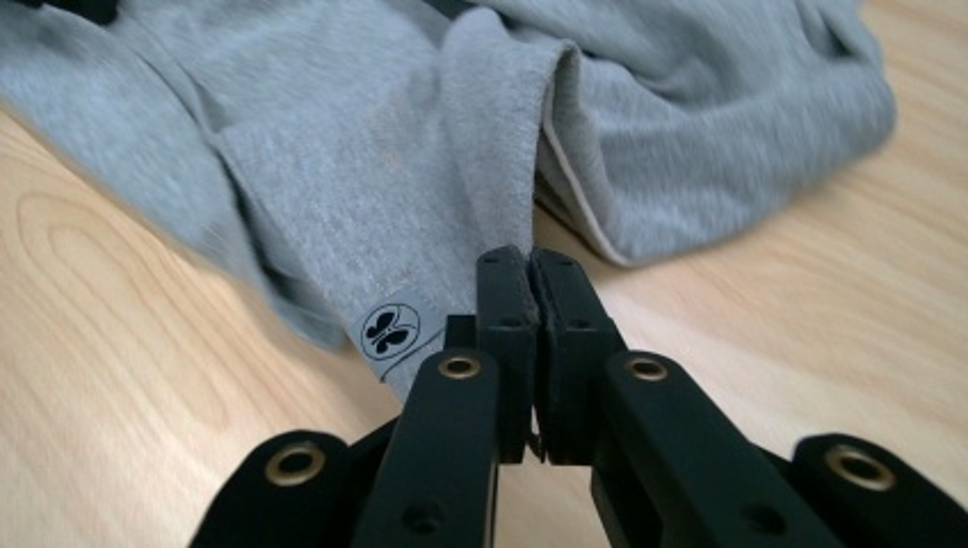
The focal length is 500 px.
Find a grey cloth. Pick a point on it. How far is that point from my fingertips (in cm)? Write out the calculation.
Where the fingertips would meet: pixel (522, 302), depth ≈ 11.2 cm
Grey cloth: pixel (327, 135), depth ≈ 18.3 cm
Forward = object depth − fingertip depth = 18.3 − 11.2 = 7.1 cm
Right of the fingertips ≈ -6.6 cm
Down from the fingertips ≈ -5.7 cm
Distance = √(forward² + right² + down²) = √(7.1² + (-6.6)² + (-5.7)²) = 11.2 cm
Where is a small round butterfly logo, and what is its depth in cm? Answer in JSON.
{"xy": [391, 325], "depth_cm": 13.6}
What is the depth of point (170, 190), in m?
0.18
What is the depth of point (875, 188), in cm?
18.9
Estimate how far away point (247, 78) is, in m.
0.21
